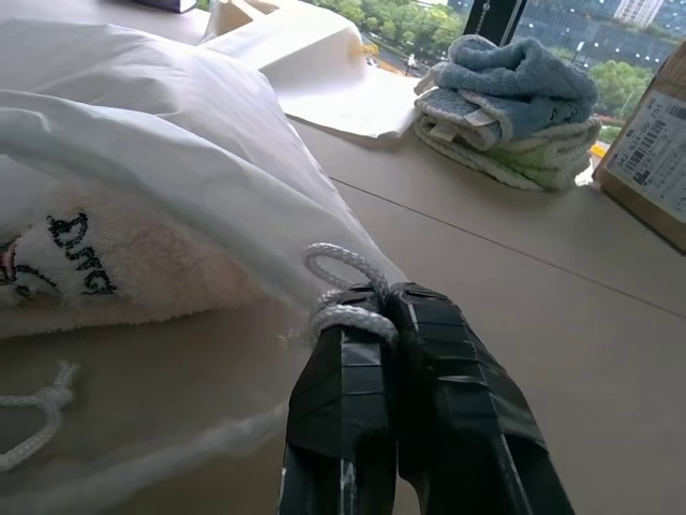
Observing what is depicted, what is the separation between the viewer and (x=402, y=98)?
15.84 inches

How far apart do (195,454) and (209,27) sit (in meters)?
0.47

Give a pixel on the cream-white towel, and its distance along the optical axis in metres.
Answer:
(98,274), 0.125 metres

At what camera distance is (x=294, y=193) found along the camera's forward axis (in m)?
0.11

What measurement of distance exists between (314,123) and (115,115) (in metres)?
0.26

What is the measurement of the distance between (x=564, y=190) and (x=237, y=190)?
1.113ft

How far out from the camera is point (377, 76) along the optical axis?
0.45m

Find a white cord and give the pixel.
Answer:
[339,283]

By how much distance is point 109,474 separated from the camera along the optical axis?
0.356 ft

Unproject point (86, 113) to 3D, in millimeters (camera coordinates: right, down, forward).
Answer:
(-56, -33, 93)

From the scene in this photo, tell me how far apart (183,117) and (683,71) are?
0.36 m

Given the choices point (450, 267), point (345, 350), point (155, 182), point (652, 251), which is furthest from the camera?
point (652, 251)

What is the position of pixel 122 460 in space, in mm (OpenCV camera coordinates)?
(-58, 54, 112)

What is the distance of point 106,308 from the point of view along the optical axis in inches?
5.45

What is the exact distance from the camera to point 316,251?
0.09 m

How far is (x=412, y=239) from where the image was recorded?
23.7 centimetres

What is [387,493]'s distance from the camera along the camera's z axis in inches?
2.41

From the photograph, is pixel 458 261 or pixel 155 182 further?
pixel 458 261

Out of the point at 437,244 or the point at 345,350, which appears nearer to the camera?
the point at 345,350
